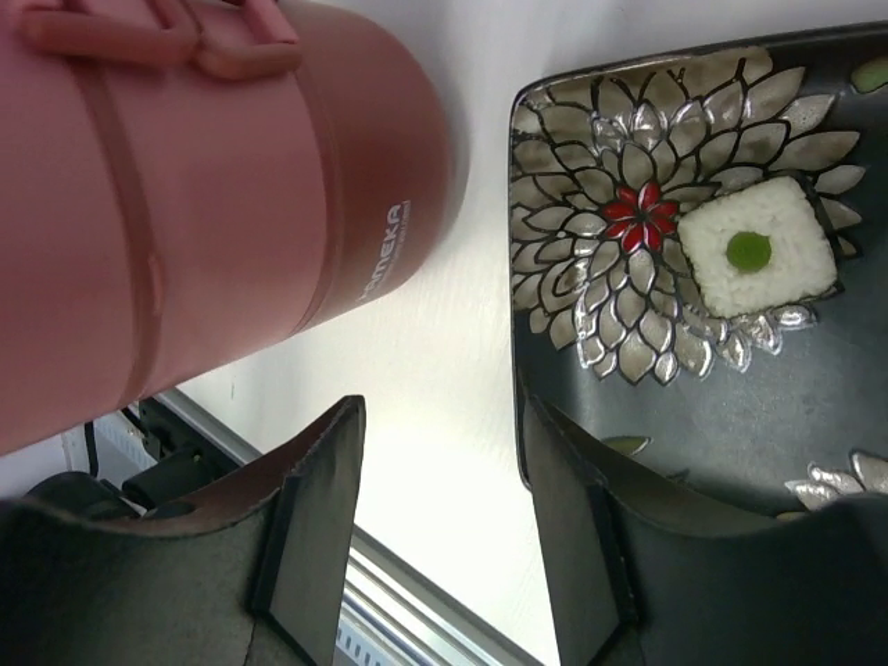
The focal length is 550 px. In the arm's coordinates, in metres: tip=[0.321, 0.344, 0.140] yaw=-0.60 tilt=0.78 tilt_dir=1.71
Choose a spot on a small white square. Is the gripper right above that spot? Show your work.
Small white square: at (772, 208)
Spot straight below the gripper: (590, 313)
Offset right in the picture: about 0.064 m
Offset up in the picture: about 0.050 m
Picture right, in the arm's axes = (cos(yaw), sin(yaw)) = (cos(-0.60), sin(-0.60)) = (0.825, -0.565)
Picture up, in the arm's axes = (-sin(yaw), cos(yaw)) = (0.565, 0.825)
Move = offset right * picture right + offset up * picture up = 0.064 * (0.825, -0.565) + 0.050 * (0.565, 0.825) = (0.081, 0.005) m
New position = tip + move = (0.321, 0.344) + (0.081, 0.005) = (0.402, 0.349) m
Distance to move = sqrt(0.081^2 + 0.005^2) = 0.081 m
Lined up (within 0.02 m)? 0.081 >= 0.02, so no
